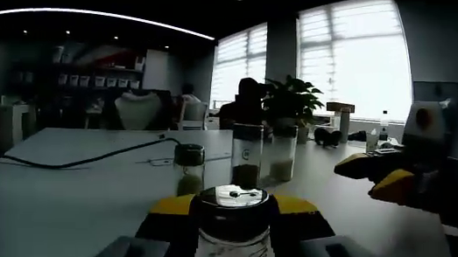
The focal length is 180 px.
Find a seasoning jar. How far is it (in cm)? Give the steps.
Pixel: (248, 135)
Endpoints: (231, 155), (260, 157)
Size in pixels = √((260 − 231)² + (157 − 155)²) = 29 px
Physical size ≈ 5.0 cm
Depth = focal length × physical size / size in pixels = 180 × 5.0 / 29 = 31.0 cm
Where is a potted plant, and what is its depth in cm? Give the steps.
Pixel: (291, 102)
Endpoints: (266, 95), (313, 117)
Size in pixels = √((313 − 266)² + (117 − 95)²) = 52 px
Physical size ≈ 29.4 cm
Depth = focal length × physical size / size in pixels = 180 × 29.4 / 52 = 101.8 cm
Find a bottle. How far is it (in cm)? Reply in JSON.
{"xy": [384, 125], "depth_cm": 86.4}
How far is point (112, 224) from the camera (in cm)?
15.5
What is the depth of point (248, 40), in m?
3.61
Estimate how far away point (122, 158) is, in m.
0.41
